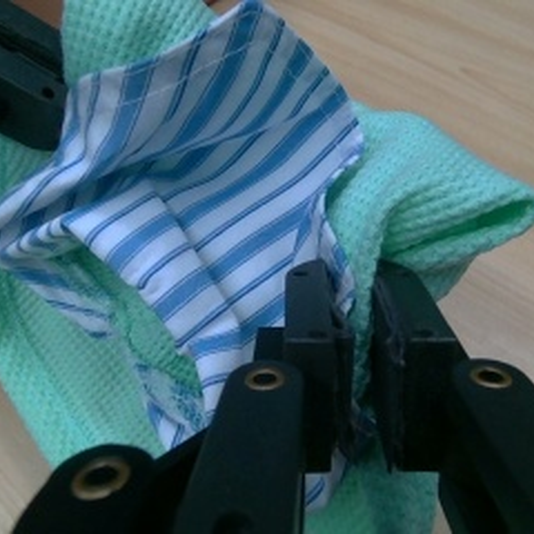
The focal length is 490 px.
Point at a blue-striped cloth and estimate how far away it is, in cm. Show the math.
Location: (214, 139)
Opposite edges: (84, 328), (330, 73)
Span in the image = sqrt((330 - 84)^2 + (328 - 73)^2) = 354 px
Actual span: about 8.6 cm
Depth = focal length * actual span / span in the image = 490 * 8.6 / 354 = 11.9 cm
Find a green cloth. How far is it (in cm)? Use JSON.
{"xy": [426, 205], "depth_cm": 9.3}
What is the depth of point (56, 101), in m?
0.101
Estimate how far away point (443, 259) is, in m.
0.097
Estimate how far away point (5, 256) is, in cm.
11.0
